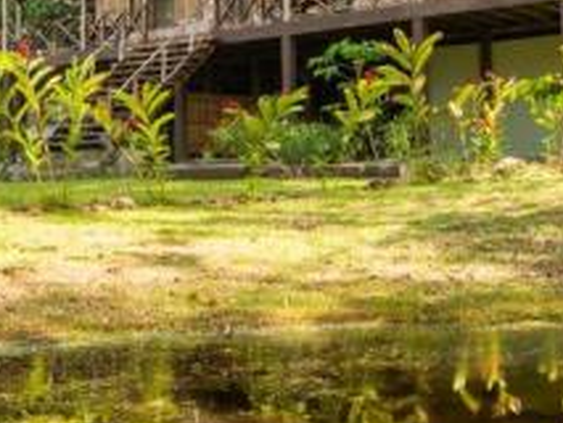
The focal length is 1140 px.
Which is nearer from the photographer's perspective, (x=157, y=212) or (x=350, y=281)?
(x=350, y=281)

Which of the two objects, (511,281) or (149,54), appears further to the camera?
(149,54)

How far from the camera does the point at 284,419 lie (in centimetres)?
424

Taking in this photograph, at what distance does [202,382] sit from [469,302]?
276 centimetres

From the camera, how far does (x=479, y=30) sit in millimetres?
20865

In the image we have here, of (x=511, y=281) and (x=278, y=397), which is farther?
(x=511, y=281)

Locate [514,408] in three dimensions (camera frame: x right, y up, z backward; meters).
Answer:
(0.88, -0.75, -4.44)

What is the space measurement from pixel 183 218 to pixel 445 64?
39.9ft

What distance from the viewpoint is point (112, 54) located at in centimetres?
2295

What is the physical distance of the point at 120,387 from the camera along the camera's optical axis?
16.0 feet

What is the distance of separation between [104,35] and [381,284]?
17.2m

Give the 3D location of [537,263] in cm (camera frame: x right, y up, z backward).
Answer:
(188, -38, -855)

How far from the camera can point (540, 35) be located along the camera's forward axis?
68.4 feet

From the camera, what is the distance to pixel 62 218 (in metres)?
10.6

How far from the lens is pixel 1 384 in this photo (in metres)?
4.93

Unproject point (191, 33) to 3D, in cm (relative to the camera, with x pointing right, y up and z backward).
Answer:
(-176, 347, -2191)

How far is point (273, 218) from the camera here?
10.7 meters

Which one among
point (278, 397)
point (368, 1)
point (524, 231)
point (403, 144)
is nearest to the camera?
point (278, 397)

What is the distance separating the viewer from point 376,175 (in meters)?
14.4

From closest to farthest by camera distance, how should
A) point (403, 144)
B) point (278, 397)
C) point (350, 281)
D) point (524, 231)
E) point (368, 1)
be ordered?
point (278, 397) < point (350, 281) < point (524, 231) < point (403, 144) < point (368, 1)

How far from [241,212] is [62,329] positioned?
4.80m

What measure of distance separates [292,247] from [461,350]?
3.33m

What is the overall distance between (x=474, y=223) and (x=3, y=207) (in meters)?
4.63
